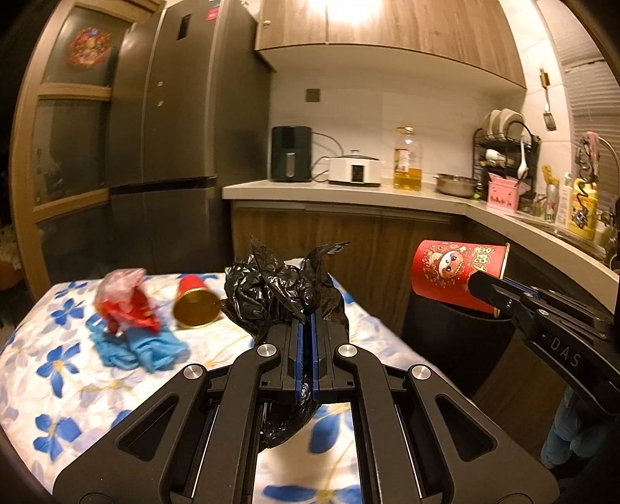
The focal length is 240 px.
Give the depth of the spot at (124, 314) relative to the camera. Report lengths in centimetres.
around 20.5 cm
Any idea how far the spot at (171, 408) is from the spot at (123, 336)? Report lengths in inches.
around 10.6 in
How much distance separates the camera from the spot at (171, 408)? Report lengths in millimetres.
around 51 mm
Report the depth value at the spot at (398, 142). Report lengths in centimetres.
around 106.6 cm
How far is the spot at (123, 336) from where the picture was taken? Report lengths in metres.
around 0.220 m
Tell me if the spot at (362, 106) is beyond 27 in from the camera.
yes
